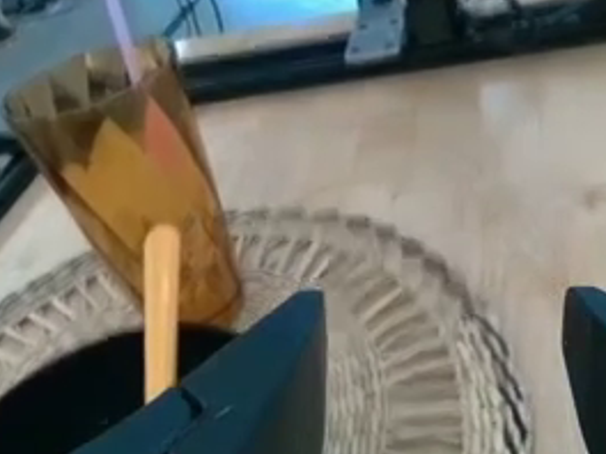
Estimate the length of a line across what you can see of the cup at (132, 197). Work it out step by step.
Physical span: about 7.1 cm
Edges: (75, 218), (209, 171)
Apparent span = sqrt((209 - 75)^2 + (218 - 171)^2) = 142 px
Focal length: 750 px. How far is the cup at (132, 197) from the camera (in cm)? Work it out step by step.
Distance from the camera = focal length * physical span / apparent span = 750 * 7.1 / 142 = 37.5 cm
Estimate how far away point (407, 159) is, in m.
0.55
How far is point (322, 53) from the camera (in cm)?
70.9
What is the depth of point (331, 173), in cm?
55.8
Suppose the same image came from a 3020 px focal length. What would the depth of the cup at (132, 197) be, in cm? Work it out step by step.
Distance from the camera = focal length * physical span / apparent span = 3020 * 7.1 / 142 = 151.0 cm
